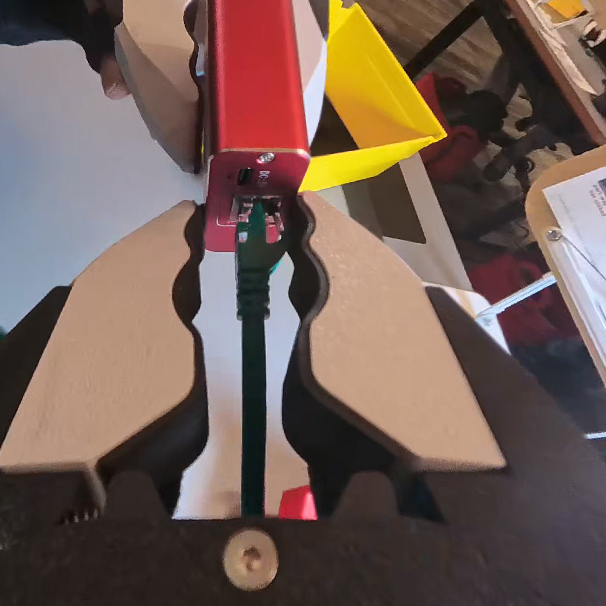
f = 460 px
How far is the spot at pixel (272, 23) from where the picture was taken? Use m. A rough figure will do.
0.11

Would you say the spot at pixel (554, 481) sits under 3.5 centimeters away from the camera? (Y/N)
N

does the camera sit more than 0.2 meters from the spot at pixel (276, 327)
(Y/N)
Y

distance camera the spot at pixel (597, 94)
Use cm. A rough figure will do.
172

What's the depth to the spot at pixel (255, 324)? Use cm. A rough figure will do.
13

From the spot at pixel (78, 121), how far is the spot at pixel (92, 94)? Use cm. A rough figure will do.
4

